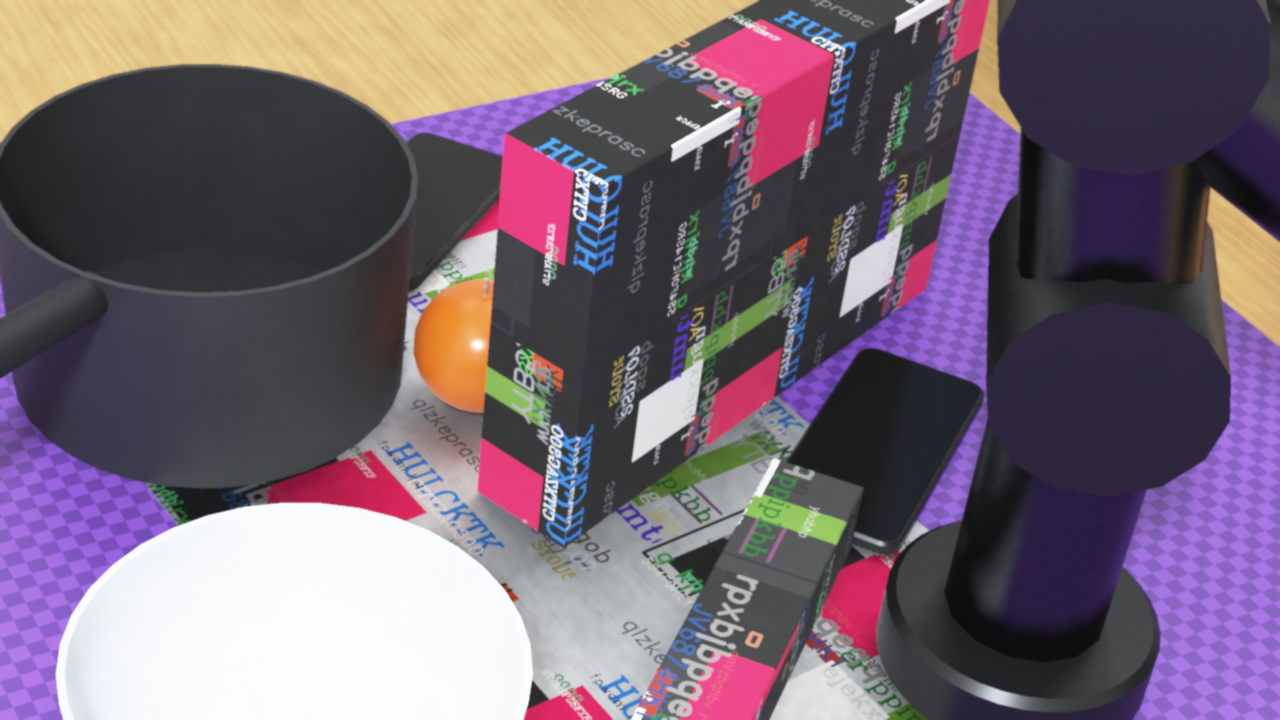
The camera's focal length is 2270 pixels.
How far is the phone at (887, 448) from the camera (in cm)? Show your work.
True size ≈ 7.3 cm
Edges: (819, 410), (940, 478)
Size in the image = √((940 - 819)² + (478 - 410)²) = 139 px
Depth = focal length · true size / size in the image = 2270 · 7.3 / 139 = 119.2 cm
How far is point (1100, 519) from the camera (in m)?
0.939
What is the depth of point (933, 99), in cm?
115.4
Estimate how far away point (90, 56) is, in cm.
282.1
